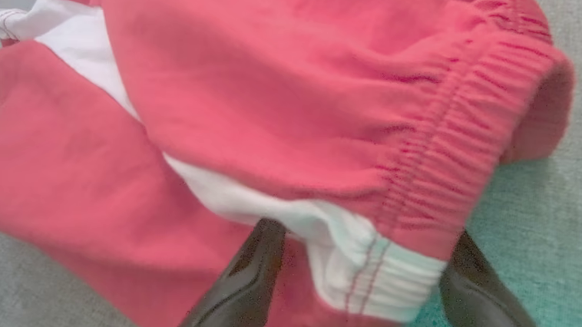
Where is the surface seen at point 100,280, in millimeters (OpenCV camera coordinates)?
(-60, 37, 127)

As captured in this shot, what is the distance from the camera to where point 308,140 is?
0.09 meters

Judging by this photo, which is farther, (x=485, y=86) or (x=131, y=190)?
(x=131, y=190)

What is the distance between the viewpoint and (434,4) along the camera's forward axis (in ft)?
0.35

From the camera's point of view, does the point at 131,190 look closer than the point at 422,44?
No

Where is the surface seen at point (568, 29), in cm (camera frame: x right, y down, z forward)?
(11.5, -5.7, 14.4)

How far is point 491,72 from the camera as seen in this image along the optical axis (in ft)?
0.25

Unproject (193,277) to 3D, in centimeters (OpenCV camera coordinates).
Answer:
(-2.8, 3.3, 11.3)

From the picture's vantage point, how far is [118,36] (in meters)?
0.14

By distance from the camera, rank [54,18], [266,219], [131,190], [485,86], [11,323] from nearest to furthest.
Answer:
[485,86] < [266,219] < [131,190] < [11,323] < [54,18]

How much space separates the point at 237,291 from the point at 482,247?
70mm

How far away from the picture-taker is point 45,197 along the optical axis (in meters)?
0.13

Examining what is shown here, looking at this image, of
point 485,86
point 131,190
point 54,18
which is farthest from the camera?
point 54,18

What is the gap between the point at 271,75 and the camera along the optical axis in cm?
9.9

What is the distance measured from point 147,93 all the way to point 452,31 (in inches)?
3.54

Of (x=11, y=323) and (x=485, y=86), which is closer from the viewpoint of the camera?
(x=485, y=86)

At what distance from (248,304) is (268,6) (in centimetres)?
8.7

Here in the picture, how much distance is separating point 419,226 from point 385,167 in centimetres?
1.4

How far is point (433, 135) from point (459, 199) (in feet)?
0.05

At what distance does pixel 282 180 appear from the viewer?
0.284 feet

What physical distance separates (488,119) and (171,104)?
0.09 m

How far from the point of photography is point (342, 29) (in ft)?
0.36

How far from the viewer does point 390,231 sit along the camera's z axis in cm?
7.6
